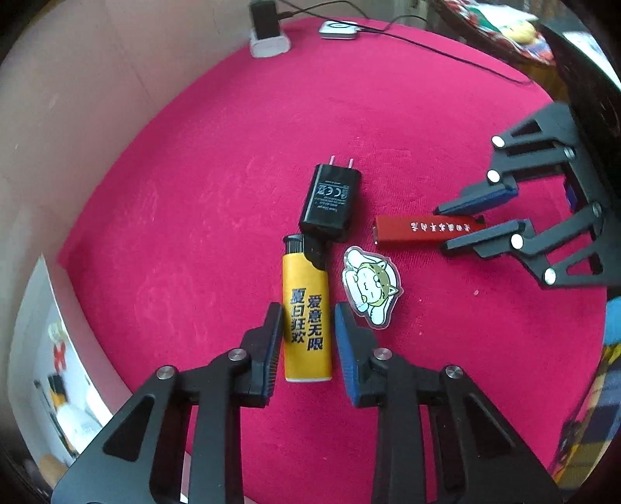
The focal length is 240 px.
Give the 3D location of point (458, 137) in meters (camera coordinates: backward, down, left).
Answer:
(-0.155, -0.099, -0.127)

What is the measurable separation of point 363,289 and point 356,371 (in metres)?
0.05

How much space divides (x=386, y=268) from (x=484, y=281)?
68 mm

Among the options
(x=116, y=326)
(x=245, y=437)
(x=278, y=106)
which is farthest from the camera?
(x=278, y=106)

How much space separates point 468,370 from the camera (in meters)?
0.10

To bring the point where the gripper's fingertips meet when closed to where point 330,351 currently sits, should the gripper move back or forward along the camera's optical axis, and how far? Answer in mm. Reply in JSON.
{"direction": "back", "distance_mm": 20}

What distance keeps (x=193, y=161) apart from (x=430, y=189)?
18.1 cm

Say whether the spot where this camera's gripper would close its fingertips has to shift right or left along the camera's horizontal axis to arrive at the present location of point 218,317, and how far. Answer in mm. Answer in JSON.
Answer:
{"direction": "left", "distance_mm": 50}

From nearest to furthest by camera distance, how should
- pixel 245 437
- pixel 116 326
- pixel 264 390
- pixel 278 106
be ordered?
pixel 264 390 → pixel 245 437 → pixel 116 326 → pixel 278 106

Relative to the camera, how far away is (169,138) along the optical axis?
0.19m

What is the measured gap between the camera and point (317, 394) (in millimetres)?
107

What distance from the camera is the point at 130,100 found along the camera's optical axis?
0.18 m

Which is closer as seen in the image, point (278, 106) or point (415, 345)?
point (415, 345)

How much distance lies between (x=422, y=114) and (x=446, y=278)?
14.5cm

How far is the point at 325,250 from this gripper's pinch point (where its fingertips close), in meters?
0.04

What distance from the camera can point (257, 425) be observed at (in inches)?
4.05

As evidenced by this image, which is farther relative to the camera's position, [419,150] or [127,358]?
[419,150]

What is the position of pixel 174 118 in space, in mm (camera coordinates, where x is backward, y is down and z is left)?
(-202, -149, 145)

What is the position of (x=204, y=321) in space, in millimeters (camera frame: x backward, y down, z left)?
(-126, 39, 60)

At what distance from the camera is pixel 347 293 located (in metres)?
0.12

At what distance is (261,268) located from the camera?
0.439ft

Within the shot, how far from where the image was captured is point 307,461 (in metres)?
0.09

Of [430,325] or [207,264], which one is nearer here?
[430,325]

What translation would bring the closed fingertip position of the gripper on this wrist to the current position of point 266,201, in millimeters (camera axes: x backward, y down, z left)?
(-18, -69, 26)

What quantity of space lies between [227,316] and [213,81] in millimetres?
272

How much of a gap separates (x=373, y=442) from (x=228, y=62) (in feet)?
1.37

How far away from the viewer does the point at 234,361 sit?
0.07m
